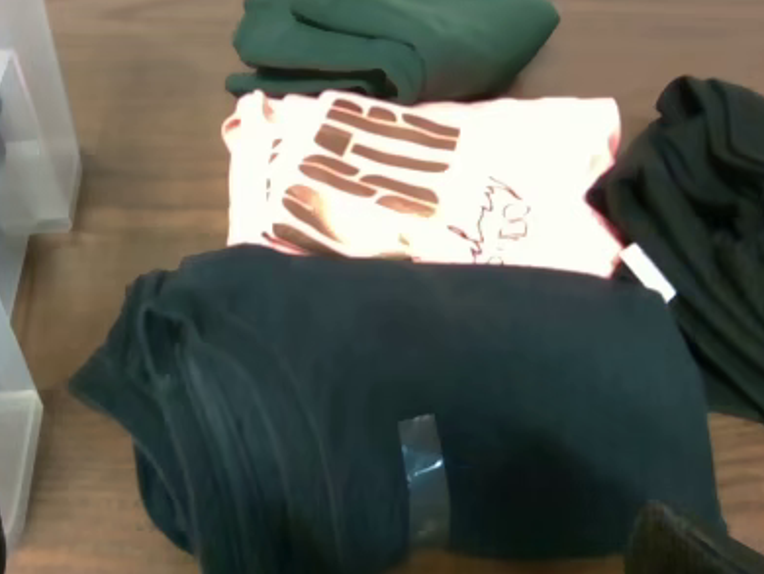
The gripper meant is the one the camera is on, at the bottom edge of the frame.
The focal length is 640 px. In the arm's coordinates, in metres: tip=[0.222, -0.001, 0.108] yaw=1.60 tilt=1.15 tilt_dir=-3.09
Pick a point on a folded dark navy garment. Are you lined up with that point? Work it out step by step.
Folded dark navy garment: at (437, 418)
Where the gripper would land if lowered straight down: below the picture
Error right in the picture ≈ 0.035 m
Error up in the picture ≈ 0.073 m
Picture right, in the arm's axes = (cos(yaw), sin(yaw)) = (cos(1.60), sin(1.60)) = (-0.029, 1.000)
Picture up, in the arm's axes = (-sin(yaw), cos(yaw)) = (-1.000, -0.029)
Move = error right × picture right + error up × picture up = 0.035 × (-0.029, 1.000) + 0.073 × (-1.000, -0.029) = (-0.074, 0.033) m
New position = tip + move = (0.222, -0.001) + (-0.074, 0.033) = (0.148, 0.032) m
Distance to move = √((-0.074)² + 0.033²) = 0.081 m
Lined up (within 0.02 m)? 0.081 ≥ 0.02, so no
